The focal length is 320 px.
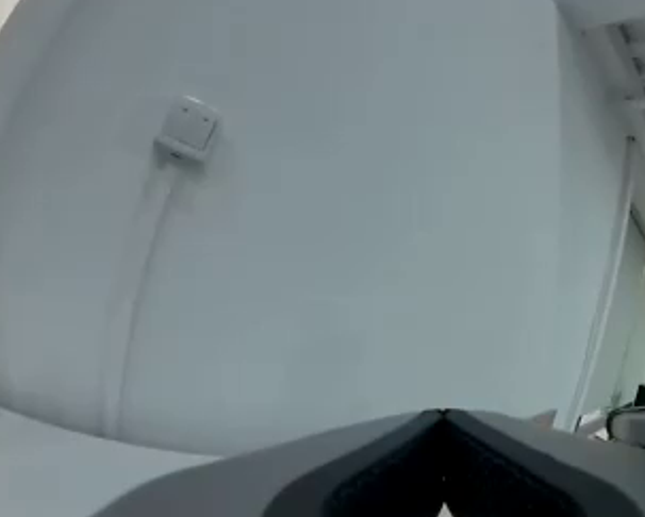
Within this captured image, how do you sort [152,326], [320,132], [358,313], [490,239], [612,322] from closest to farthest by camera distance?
[152,326]
[320,132]
[358,313]
[490,239]
[612,322]

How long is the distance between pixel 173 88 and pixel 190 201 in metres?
0.18

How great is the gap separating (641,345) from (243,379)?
466.1 cm

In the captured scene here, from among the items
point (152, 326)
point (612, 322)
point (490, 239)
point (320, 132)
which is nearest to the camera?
point (152, 326)

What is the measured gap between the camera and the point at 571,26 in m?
0.91

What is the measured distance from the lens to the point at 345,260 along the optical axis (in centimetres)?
66.1

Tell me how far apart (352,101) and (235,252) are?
36.5cm

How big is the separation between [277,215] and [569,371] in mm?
1567

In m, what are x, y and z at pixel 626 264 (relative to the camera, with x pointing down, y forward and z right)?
(0.063, 1.942, 2.587)

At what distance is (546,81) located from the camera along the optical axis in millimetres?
870

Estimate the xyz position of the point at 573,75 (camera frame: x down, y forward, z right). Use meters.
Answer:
(-0.805, 0.948, 0.982)

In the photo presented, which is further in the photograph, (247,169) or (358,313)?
(358,313)

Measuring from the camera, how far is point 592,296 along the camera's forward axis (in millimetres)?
1263

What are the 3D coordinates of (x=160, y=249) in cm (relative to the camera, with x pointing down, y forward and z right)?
(-1.3, 53.4, -26.0)

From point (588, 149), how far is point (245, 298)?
1.49 metres

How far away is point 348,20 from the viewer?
1.917ft

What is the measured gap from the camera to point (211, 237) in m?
0.56

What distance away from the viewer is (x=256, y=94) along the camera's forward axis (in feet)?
1.81

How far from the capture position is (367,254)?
0.68 metres

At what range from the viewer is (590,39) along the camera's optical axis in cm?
91.9

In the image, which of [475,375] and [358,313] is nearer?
[358,313]

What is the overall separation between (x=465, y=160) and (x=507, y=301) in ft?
1.60

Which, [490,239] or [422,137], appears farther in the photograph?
[490,239]
